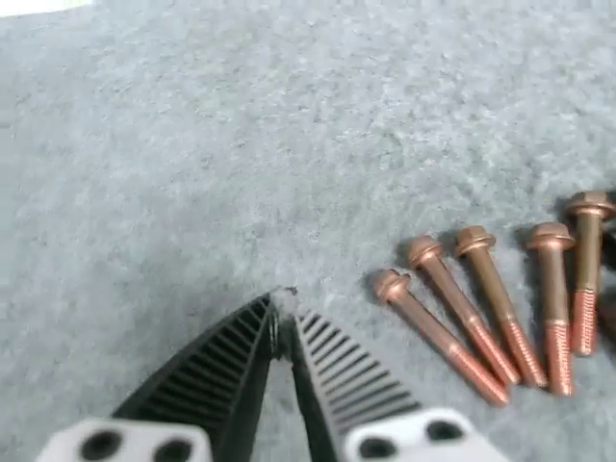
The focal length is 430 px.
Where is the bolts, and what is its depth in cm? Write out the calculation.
Position in the image: (500, 307)
Edge pixels: (468, 227), (527, 383)
Apparent size = sqrt((527 - 468)^2 + (383 - 227)^2) = 167 px
True size: about 7.1 cm
Depth = focal length * true size / apparent size = 430 * 7.1 / 167 = 18.3 cm
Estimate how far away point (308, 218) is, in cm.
24.9
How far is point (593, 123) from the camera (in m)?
0.23
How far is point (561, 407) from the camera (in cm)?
17.3
